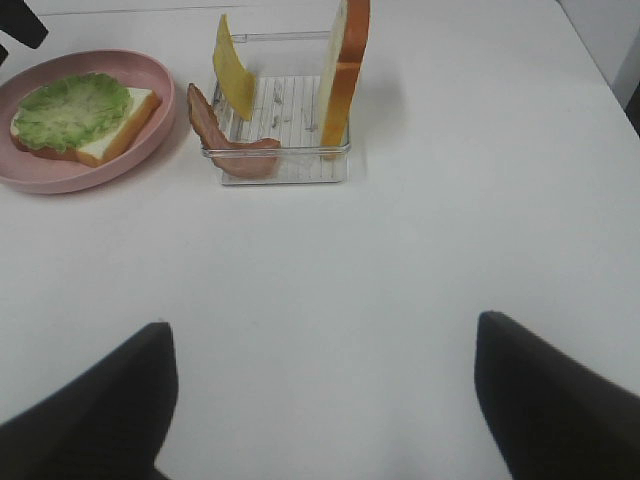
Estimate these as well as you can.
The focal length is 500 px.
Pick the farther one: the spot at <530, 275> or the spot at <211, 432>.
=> The spot at <530, 275>
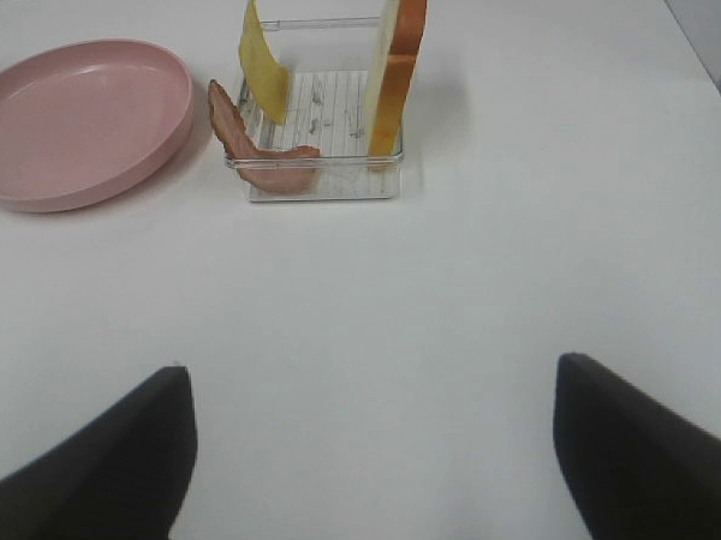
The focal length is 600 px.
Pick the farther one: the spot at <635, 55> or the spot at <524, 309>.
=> The spot at <635, 55>
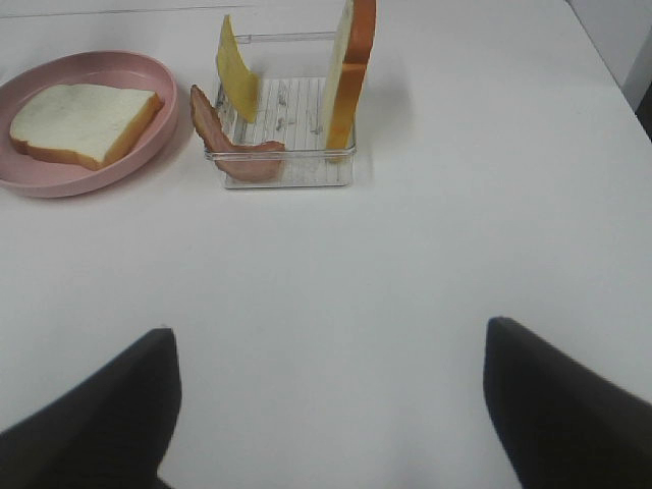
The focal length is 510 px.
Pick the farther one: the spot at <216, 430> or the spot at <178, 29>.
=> The spot at <178, 29>
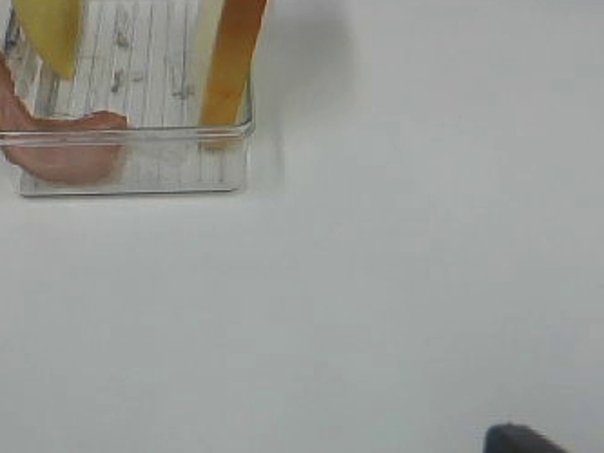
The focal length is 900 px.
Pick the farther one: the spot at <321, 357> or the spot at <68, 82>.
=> The spot at <68, 82>
